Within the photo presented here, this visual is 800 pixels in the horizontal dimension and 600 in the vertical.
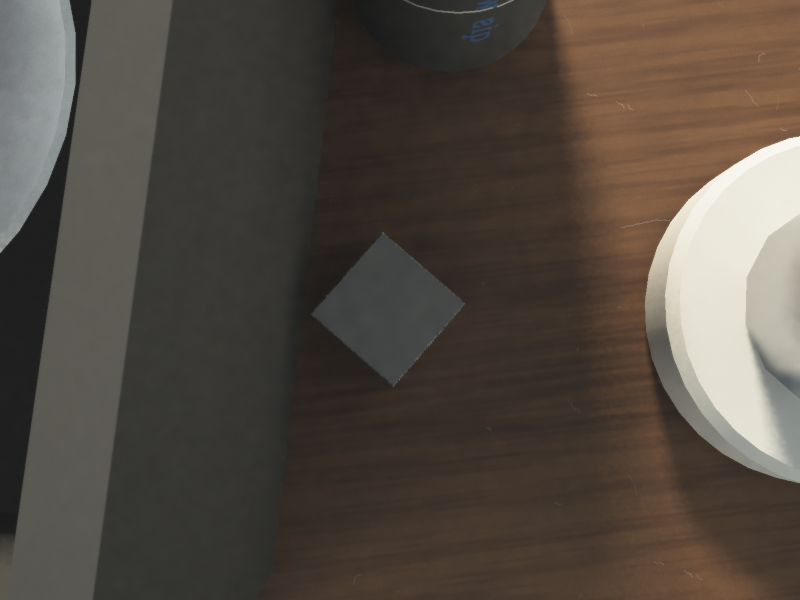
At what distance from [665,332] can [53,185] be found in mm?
241

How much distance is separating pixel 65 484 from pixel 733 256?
0.26m

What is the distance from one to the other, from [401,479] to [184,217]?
21.0cm

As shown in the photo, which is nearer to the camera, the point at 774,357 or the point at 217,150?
the point at 217,150

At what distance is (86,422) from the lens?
134mm

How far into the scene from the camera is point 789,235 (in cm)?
30.1

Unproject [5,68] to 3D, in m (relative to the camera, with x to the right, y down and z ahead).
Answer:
(-0.131, -0.077, 0.301)

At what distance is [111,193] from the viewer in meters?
0.14

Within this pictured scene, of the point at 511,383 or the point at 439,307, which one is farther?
the point at 511,383

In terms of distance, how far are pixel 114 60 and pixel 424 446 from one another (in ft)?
0.78

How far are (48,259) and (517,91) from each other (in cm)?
19.7

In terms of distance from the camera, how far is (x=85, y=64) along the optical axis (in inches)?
5.47

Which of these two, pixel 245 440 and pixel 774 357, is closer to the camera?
pixel 245 440

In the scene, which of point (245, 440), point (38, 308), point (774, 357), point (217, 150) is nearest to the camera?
point (217, 150)

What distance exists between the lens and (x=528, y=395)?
35.3cm

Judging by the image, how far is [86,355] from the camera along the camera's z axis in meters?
0.14

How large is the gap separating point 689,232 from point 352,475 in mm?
155

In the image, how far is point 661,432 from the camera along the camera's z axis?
1.153 ft

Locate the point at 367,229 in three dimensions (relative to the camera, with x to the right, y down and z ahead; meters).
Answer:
(-0.013, -0.028, 0.359)

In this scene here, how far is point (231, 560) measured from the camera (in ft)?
0.82

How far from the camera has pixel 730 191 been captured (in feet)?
1.07

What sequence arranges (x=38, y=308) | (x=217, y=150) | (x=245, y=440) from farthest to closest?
(x=38, y=308)
(x=245, y=440)
(x=217, y=150)

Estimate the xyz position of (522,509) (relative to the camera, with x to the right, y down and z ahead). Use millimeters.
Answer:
(47, 80, 349)
